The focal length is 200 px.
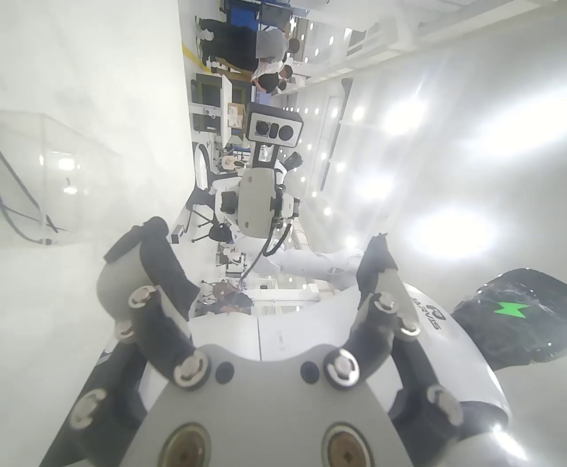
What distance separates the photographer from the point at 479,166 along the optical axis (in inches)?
125.18

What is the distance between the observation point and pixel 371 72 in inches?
189.05

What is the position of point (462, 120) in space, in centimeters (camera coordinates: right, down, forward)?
(322.1, -190.0, 336.0)

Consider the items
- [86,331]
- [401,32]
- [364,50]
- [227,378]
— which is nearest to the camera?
[227,378]

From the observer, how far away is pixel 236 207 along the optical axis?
19.5cm

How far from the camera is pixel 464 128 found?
10.954 feet

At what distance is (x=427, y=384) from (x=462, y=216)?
14.965 ft

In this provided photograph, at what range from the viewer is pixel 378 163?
14.901 ft

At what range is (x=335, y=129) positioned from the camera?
5.708 m

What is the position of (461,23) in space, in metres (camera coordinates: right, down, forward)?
(3.137, -3.464, 3.276)

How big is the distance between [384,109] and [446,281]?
3.849m

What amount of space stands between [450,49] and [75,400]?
587.6 centimetres

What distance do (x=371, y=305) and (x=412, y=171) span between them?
4942mm

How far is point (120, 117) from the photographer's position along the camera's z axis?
287 mm

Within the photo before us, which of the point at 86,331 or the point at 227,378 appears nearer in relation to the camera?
the point at 227,378

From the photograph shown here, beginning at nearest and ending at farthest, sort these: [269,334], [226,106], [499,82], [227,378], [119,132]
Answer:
[227,378] → [119,132] → [269,334] → [226,106] → [499,82]

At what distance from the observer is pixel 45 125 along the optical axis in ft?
0.585

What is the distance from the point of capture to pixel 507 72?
2945mm

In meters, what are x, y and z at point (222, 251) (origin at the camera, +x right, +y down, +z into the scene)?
(-1.292, 0.519, 5.069)

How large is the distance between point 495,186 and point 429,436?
14.966 feet

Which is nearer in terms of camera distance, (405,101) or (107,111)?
(107,111)

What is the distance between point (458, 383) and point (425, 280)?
4411mm

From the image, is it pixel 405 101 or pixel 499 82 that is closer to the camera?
pixel 499 82
